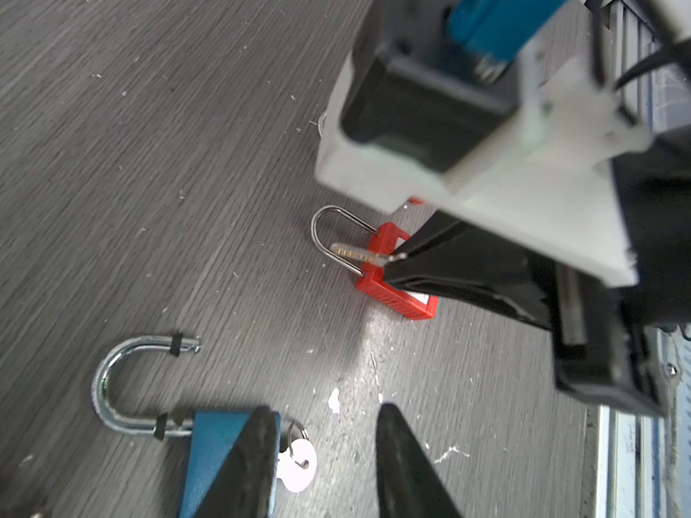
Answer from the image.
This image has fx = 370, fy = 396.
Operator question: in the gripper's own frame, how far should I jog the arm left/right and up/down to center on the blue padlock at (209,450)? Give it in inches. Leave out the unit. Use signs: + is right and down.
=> [-1.8, 2.4]
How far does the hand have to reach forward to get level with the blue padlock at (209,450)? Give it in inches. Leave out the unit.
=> 1.4
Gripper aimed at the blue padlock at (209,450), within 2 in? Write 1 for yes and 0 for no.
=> 0
